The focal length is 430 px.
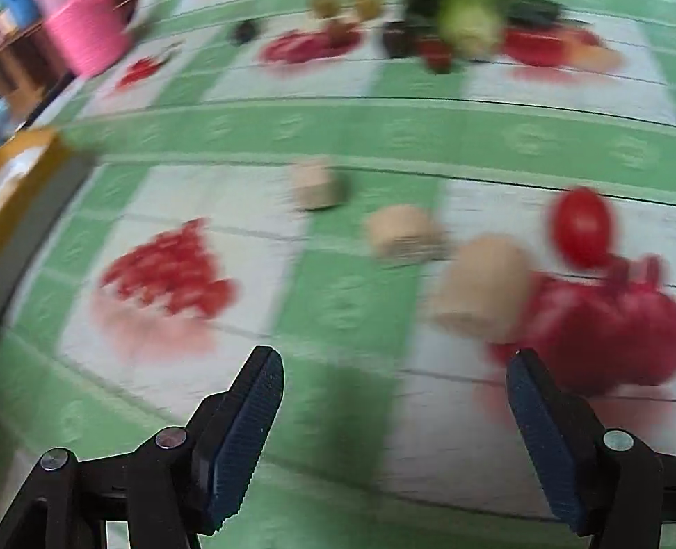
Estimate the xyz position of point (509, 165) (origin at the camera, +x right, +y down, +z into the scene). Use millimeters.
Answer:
(81, -52, 187)

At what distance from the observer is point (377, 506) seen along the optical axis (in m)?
0.129

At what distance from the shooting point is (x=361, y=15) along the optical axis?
293mm

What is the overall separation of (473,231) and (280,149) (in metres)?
0.120

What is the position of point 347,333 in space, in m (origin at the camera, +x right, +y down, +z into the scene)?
(0.003, 0.023, 0.166)

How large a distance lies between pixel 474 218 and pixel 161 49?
389 mm

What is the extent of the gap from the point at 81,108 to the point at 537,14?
435mm

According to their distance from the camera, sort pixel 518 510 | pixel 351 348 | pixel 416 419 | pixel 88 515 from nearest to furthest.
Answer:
pixel 88 515
pixel 518 510
pixel 416 419
pixel 351 348

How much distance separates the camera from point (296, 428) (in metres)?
0.151

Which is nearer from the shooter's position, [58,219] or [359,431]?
[359,431]

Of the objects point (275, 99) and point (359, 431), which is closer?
point (359, 431)

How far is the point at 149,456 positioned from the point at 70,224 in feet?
0.818

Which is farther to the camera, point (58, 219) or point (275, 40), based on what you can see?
point (275, 40)

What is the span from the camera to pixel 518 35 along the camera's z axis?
0.243 m

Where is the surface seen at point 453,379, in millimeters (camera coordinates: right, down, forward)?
(40, 38, 145)

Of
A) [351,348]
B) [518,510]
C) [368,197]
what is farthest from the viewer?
[368,197]

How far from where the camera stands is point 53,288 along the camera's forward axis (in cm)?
23.0

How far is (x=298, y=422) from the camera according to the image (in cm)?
15.2

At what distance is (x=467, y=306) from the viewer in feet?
0.425

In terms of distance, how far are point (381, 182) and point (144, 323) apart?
13.5 centimetres

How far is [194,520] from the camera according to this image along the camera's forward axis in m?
0.067

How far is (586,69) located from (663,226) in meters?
0.125

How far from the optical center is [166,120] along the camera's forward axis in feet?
0.950
